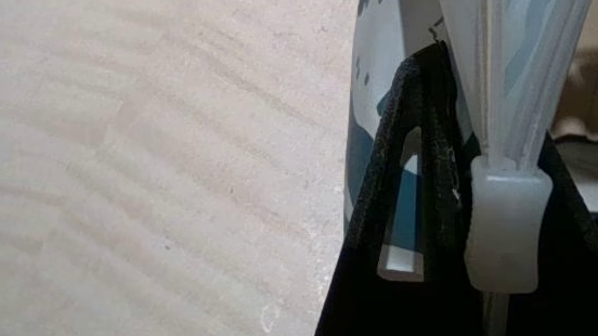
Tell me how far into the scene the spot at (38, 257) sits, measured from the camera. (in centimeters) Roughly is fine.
22 centimeters
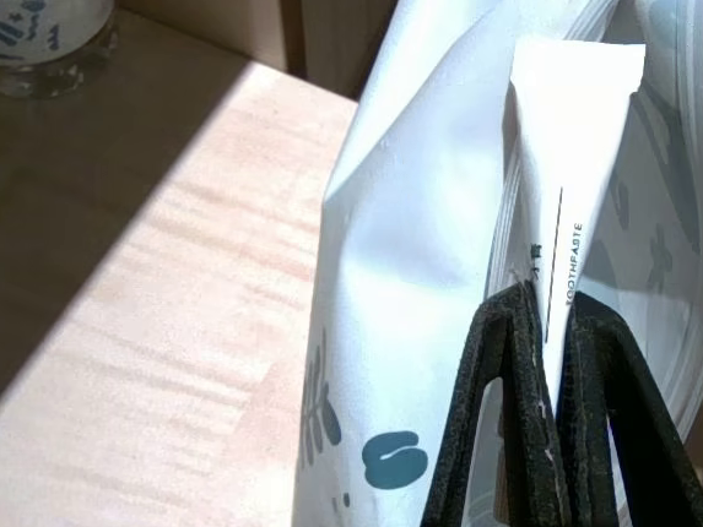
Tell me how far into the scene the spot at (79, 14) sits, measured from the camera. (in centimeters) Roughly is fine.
34 centimeters
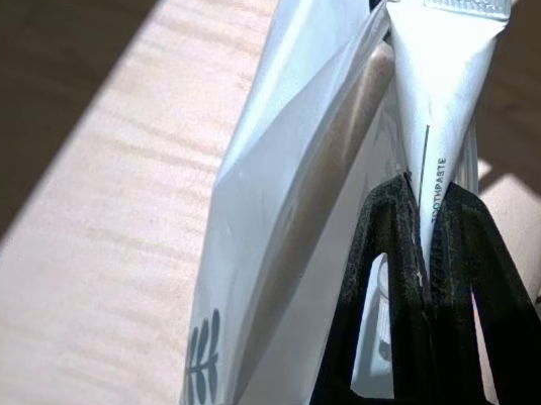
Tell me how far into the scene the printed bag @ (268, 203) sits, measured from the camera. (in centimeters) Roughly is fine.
15 centimeters
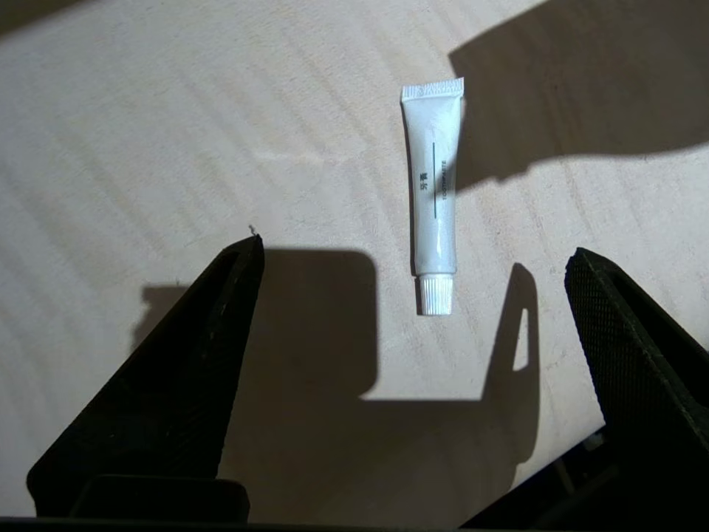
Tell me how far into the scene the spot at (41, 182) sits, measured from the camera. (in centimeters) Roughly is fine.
13 centimeters
